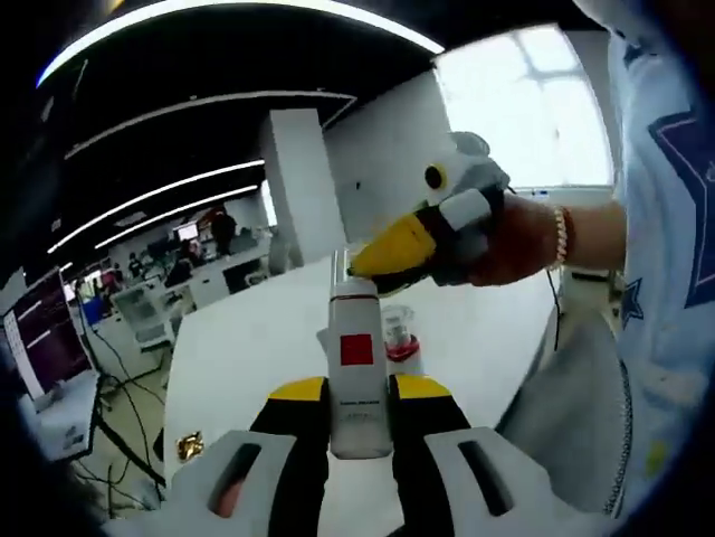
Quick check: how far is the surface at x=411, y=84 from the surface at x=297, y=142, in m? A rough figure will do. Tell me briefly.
1.8 m
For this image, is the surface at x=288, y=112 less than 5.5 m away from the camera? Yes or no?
yes
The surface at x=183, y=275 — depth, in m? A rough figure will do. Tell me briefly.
Depth: 2.1 m.
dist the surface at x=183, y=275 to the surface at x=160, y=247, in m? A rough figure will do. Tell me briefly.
roughly 2.7 m
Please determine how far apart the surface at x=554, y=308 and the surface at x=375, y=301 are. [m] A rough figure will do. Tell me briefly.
0.5 m or so.
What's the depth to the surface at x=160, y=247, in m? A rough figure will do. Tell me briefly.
3.6 m, roughly.
